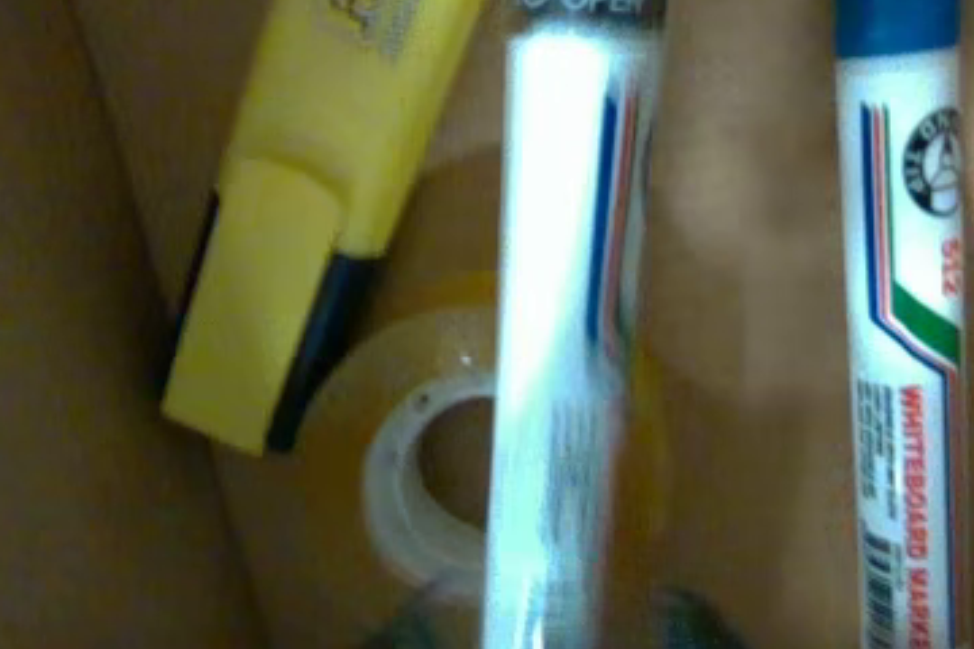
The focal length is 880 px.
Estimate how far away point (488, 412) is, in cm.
13.4
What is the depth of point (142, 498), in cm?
12.9
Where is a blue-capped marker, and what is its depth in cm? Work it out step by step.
Location: (923, 350)
Opposite edges: (847, 284), (960, 282)
Span in the image = sqrt((960 - 847)**2 + (284 - 282)**2) = 113 px
True span ~ 1.4 cm
Distance from the camera = focal length * true span / span in the image = 880 * 1.4 / 113 = 10.9 cm
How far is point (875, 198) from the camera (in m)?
0.11
